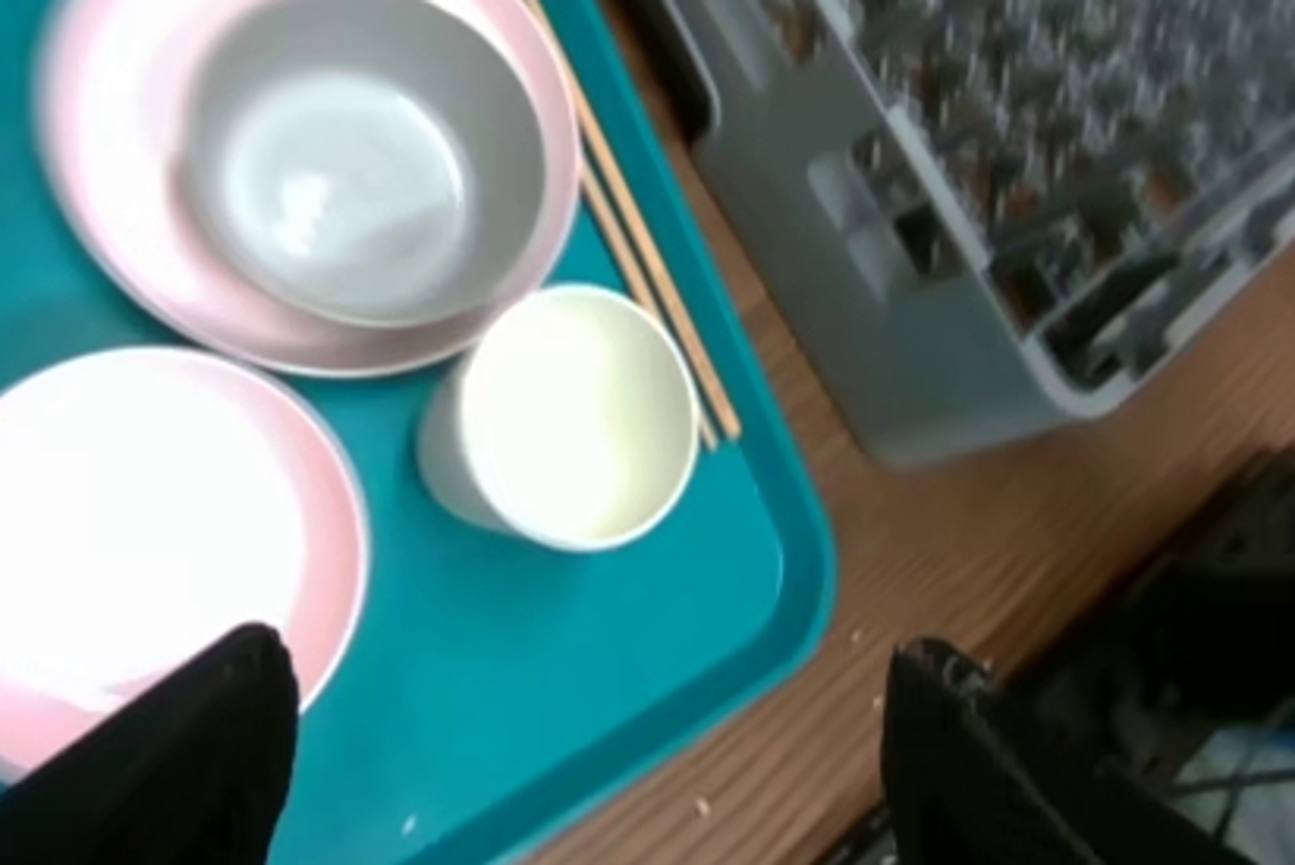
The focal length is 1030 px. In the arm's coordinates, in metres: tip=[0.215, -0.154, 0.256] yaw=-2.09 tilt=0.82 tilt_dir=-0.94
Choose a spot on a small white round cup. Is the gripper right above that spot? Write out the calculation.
Small white round cup: pixel (561, 419)
Going straight down, the gripper lands at: (260, 626)
Offset right in the image ~ 0.078 m
Offset up in the image ~ 0.064 m
Image right, in the arm's axes = (cos(yaw), sin(yaw)) = (cos(-2.09), sin(-2.09)) = (-0.496, -0.868)
Image up, in the arm's axes = (-sin(yaw), cos(yaw)) = (0.868, -0.496)
Move = offset right * image right + offset up * image up = 0.078 * (-0.496, -0.868) + 0.064 * (0.868, -0.496) = (0.017, -0.099) m
Goal = tip + move = (0.215, -0.154) + (0.017, -0.099) = (0.232, -0.253) m
Distance to move = sqrt(0.017**2 + (-0.099)**2) = 0.100 m
Lined up (within 0.02 m)? 0.100 >= 0.02, so no
